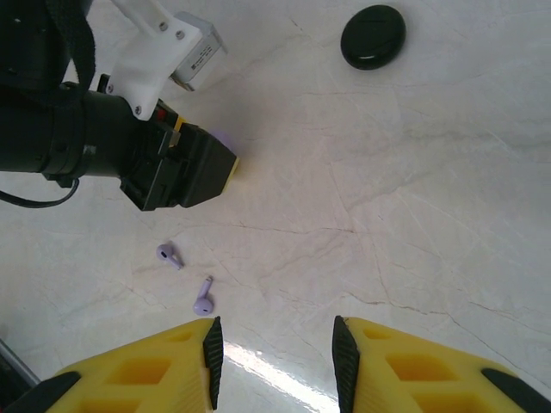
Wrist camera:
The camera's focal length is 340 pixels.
Question: Would the black case at (x=372, y=36) sit on the left once the photo is rotated through 180 degrees?
[A] no
[B] yes
Answer: [B]

Question: Splitting the photo into two halves along a vertical line through the gripper, is the lavender earbud at (x=170, y=253) missing from the right or left part?
[A] right
[B] left
Answer: [A]

